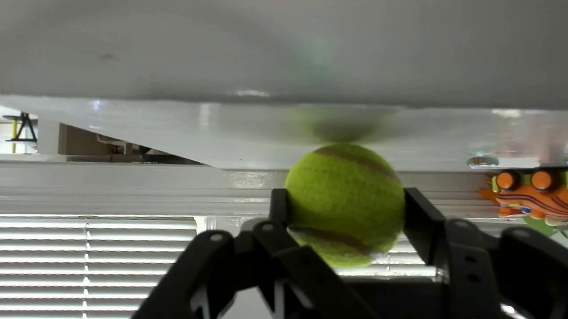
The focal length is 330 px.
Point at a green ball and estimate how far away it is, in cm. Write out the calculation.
Pixel: (344, 208)
Edge pixels: (339, 144), (353, 267)
Size in the image = sqrt((353 - 339)^2 + (267 - 144)^2) = 124 px
Real size ≈ 5.6 cm
Distance from the camera = focal length * real size / size in the image = 330 * 5.6 / 124 = 14.9 cm
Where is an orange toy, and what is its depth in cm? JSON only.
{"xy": [533, 195], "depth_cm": 39.7}
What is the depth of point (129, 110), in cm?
10.5
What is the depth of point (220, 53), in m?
0.089
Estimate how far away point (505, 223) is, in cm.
56.5
